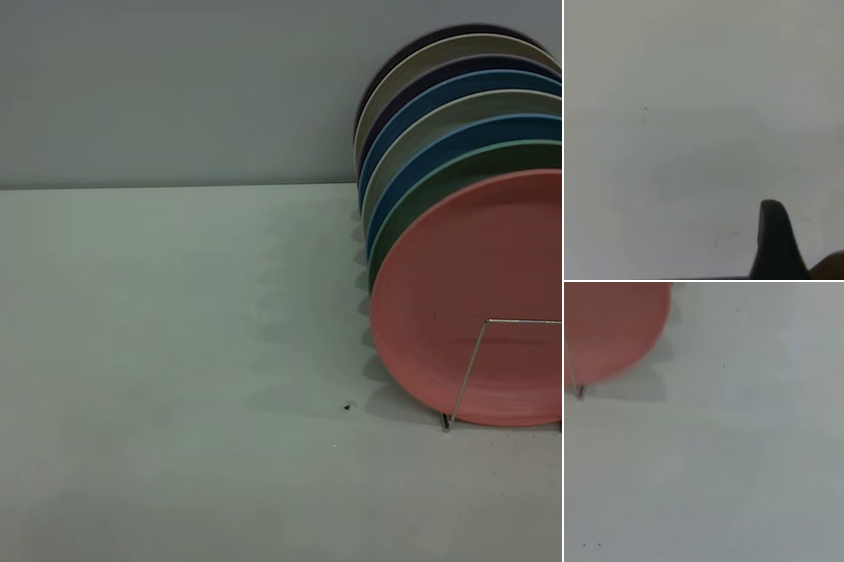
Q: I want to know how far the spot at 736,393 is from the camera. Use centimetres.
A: 52.6 cm.
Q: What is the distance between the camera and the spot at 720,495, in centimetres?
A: 47.8 cm.
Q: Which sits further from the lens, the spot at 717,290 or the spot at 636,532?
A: The spot at 717,290.
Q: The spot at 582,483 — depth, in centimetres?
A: 46.8 cm.
